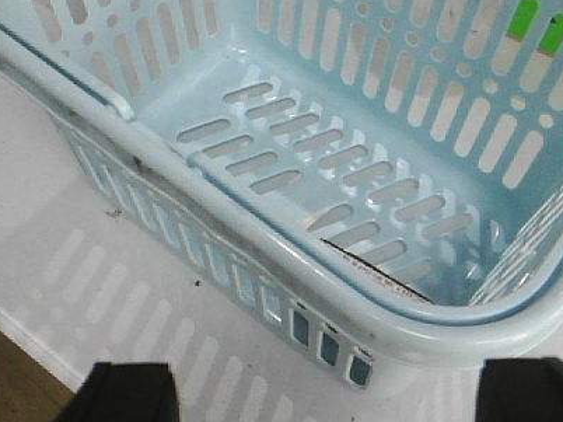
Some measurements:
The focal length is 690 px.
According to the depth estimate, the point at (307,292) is 24 cm from the camera.
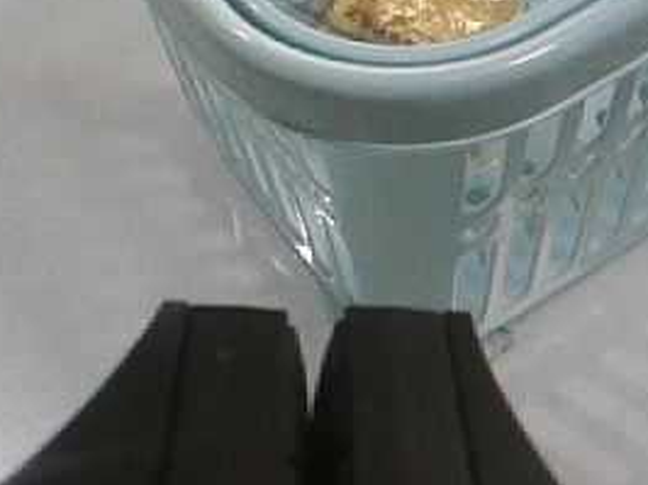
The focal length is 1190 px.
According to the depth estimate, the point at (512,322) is 43 cm from the camera.
